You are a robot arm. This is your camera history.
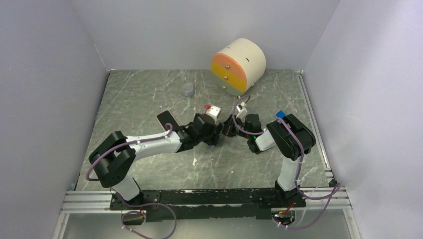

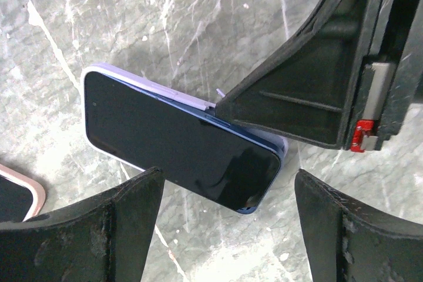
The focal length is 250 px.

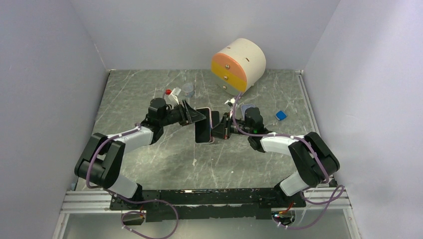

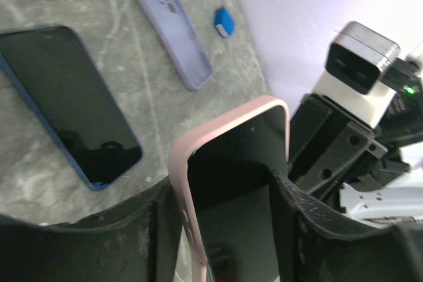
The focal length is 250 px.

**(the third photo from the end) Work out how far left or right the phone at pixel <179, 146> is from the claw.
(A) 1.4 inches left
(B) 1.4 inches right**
A

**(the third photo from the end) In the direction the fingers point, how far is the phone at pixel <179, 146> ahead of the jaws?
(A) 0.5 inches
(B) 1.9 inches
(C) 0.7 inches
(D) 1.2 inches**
D

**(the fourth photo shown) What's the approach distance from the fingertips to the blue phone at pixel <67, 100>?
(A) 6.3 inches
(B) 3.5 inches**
B

